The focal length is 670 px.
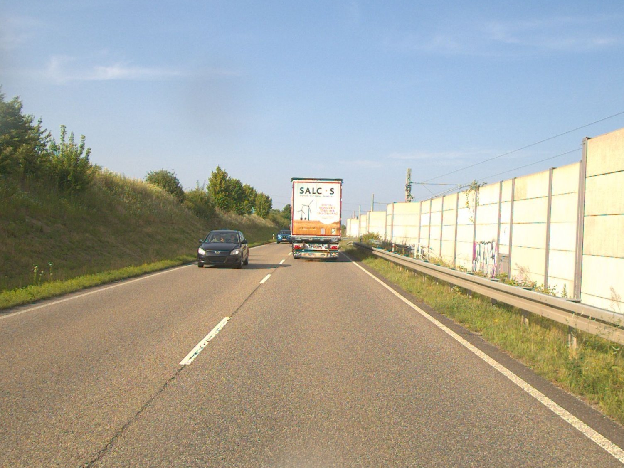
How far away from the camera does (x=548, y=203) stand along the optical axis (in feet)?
87.5

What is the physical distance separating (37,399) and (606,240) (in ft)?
48.6

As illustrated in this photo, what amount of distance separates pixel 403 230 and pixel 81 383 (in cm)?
5555

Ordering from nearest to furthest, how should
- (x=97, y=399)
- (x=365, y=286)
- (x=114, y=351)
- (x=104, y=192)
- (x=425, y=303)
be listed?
1. (x=97, y=399)
2. (x=114, y=351)
3. (x=425, y=303)
4. (x=365, y=286)
5. (x=104, y=192)

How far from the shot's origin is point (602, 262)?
1707cm

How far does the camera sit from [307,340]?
31.1 feet

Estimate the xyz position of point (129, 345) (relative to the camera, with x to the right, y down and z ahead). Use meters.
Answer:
(-2.34, 1.37, 8.67)

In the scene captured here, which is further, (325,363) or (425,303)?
(425,303)

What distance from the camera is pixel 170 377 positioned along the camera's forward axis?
680cm

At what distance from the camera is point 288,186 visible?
3314cm

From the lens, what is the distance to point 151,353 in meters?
8.14

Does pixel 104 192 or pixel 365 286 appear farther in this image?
pixel 104 192

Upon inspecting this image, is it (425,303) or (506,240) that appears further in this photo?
(506,240)

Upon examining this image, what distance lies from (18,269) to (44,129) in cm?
1477

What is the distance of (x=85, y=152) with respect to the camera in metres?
34.6

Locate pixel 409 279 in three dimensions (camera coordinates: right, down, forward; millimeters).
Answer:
(2957, 1312, 20278)

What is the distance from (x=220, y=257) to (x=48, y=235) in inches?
262

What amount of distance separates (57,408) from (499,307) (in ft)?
30.0

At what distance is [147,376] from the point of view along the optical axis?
6.92 m

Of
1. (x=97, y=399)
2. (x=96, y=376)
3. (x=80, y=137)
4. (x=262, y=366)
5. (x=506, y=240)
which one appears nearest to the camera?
(x=97, y=399)

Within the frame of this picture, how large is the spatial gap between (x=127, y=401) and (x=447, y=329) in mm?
6044

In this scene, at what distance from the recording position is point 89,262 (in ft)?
82.6

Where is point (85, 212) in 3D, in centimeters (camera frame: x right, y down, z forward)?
(-1096, -99, 3268)
